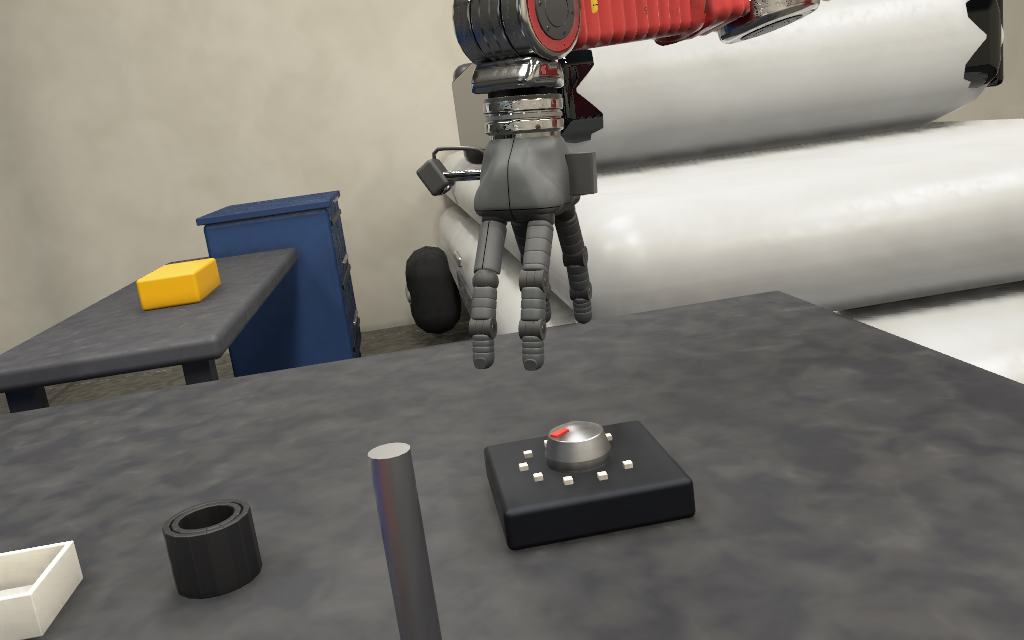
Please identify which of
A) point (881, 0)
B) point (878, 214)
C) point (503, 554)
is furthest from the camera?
point (881, 0)

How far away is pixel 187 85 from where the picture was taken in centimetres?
497.0

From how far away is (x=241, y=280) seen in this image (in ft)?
8.998

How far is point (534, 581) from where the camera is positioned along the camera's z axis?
53.1cm

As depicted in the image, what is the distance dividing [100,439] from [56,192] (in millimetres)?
4674

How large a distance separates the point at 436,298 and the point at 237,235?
1378 mm

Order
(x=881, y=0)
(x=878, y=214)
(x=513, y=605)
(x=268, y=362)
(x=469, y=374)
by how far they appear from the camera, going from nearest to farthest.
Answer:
1. (x=513, y=605)
2. (x=469, y=374)
3. (x=878, y=214)
4. (x=881, y=0)
5. (x=268, y=362)

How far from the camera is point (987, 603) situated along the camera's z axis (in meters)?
0.450

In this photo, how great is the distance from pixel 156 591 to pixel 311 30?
488.1 cm

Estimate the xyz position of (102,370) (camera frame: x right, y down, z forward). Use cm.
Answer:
(-90.0, 11.1, 190.2)

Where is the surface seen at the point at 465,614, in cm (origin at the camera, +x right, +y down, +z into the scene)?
(-2.7, 17.2, 50.5)

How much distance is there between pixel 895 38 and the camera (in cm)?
229.0

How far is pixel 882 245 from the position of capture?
4.938ft

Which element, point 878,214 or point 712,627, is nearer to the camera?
point 712,627

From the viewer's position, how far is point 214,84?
4989mm

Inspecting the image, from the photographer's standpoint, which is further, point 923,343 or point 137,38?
point 137,38

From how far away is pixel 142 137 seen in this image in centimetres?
499.3

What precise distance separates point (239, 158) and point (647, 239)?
4136mm

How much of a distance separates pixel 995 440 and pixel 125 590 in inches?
24.88

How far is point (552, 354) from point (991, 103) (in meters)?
5.747

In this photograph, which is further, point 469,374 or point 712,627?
point 469,374

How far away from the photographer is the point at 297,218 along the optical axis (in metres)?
3.500

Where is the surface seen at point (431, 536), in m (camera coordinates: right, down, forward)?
(-0.057, 0.153, 0.610)
